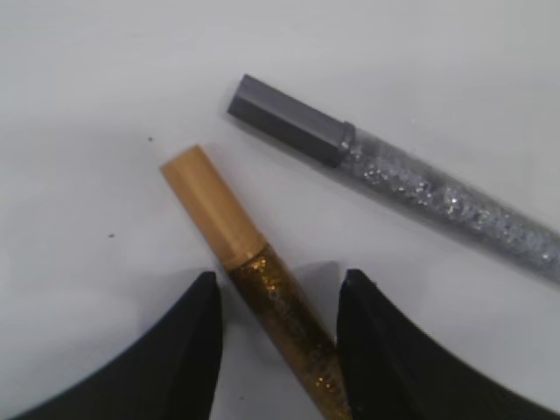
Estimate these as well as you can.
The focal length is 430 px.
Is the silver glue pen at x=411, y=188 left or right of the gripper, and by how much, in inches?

1.5 inches to the right

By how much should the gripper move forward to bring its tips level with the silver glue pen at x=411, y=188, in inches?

0.3 inches

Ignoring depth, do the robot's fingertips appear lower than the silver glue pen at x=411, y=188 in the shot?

yes

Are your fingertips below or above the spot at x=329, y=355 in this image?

above

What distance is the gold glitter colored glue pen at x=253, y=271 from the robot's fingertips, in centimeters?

1.5 centimeters

